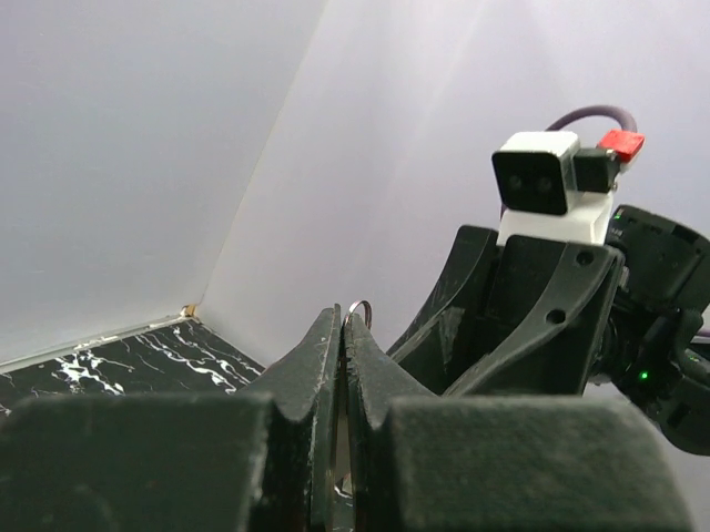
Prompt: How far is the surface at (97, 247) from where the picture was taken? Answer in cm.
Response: 56.3

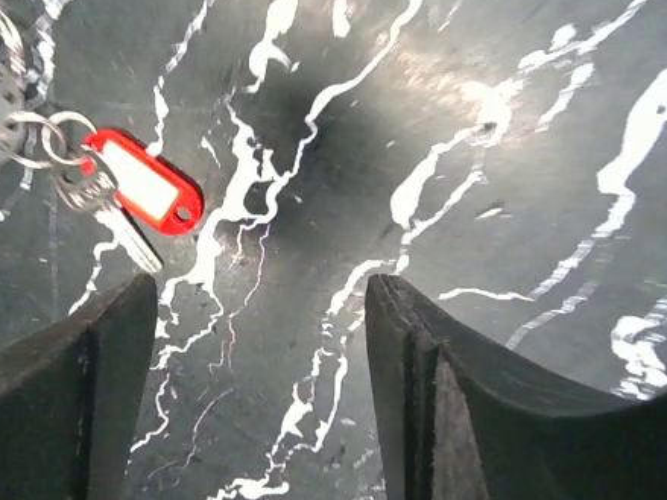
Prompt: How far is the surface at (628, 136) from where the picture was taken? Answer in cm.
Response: 20.8

